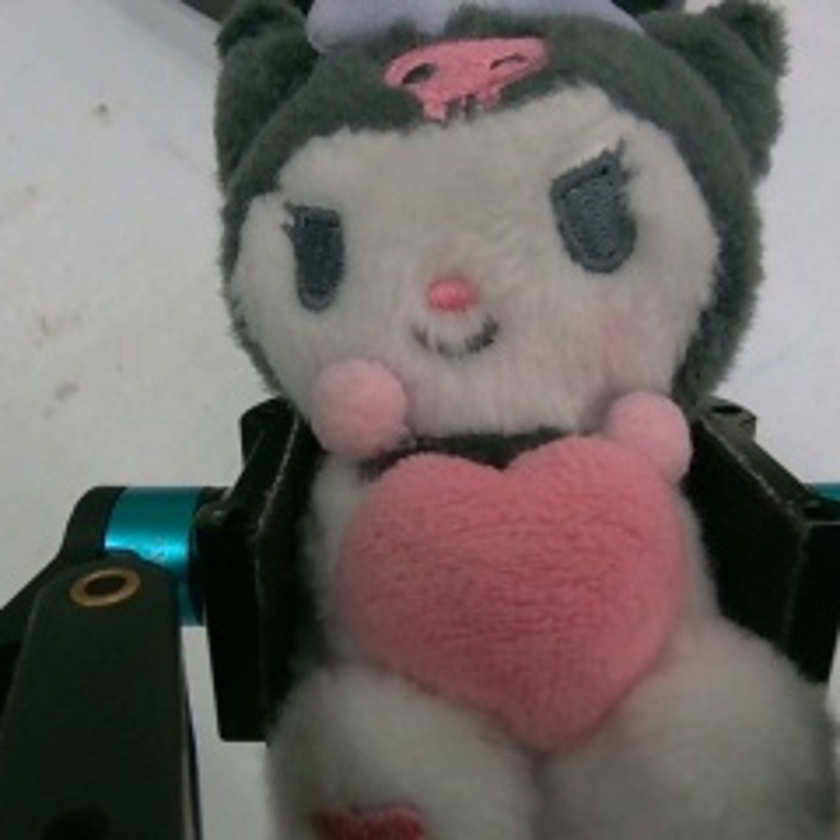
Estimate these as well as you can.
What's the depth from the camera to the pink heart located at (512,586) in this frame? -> 6.6 cm
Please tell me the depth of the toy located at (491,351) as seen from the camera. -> 7.8 cm
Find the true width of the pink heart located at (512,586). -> 3.0 cm
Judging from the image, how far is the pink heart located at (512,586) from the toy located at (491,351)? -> 2.4 cm
